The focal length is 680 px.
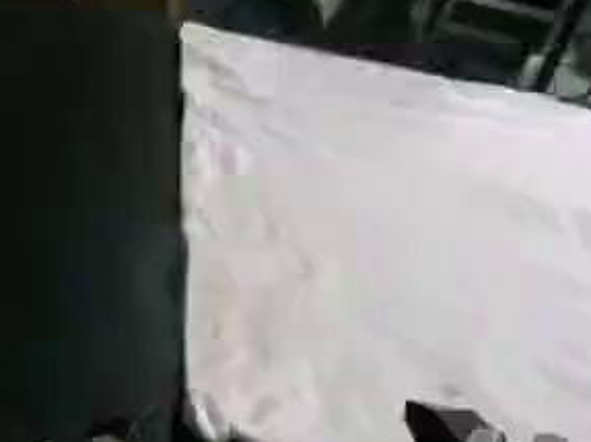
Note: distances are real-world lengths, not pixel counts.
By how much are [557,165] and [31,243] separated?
471mm

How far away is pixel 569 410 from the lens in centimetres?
34.3

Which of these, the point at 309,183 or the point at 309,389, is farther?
the point at 309,183

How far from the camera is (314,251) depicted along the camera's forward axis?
421 mm

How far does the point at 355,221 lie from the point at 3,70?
311 millimetres

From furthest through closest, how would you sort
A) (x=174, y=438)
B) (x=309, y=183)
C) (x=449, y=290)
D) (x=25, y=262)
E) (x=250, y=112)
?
(x=250, y=112), (x=309, y=183), (x=449, y=290), (x=25, y=262), (x=174, y=438)

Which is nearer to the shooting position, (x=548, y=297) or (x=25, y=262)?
(x=25, y=262)

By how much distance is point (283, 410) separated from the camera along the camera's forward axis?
297mm

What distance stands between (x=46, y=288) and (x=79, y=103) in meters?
0.236

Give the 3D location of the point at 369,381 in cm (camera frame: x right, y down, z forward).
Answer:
(3.5, 7.8, 32.7)

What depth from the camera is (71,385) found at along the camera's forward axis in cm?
28.3

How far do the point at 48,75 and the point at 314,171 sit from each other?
0.773 feet

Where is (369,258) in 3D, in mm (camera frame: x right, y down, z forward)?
(45, 24, 428)

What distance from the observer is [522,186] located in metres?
0.581

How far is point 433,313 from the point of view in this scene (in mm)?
390

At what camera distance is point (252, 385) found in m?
0.307

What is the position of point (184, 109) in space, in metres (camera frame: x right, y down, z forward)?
(-0.093, -0.091, 0.563)

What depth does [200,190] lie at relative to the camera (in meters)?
0.459

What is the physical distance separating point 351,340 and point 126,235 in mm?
144

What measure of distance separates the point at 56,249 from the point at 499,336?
0.250m

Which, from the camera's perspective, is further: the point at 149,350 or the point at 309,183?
the point at 309,183

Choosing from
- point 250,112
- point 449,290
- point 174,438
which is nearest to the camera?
point 174,438

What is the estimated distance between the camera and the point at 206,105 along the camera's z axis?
1.897ft
